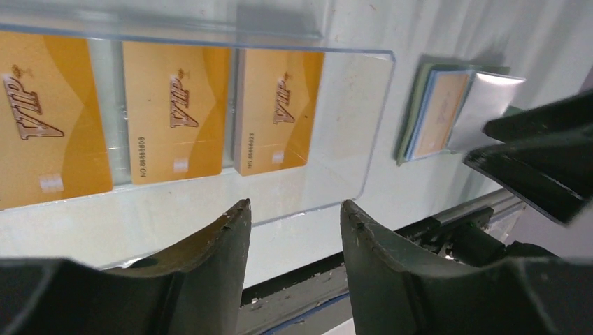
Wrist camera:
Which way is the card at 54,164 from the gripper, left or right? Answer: Left.
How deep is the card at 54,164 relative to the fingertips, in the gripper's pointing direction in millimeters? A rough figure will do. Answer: Approx. 15mm.
